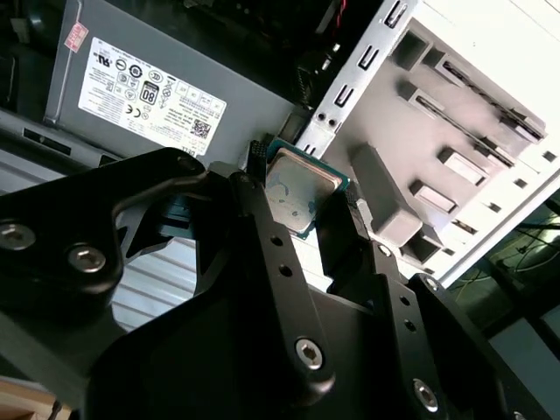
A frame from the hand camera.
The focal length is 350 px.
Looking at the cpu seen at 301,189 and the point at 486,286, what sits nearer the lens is the cpu seen at 301,189.
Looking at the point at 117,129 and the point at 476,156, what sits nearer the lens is the point at 117,129.
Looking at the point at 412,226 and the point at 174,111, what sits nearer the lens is the point at 174,111.
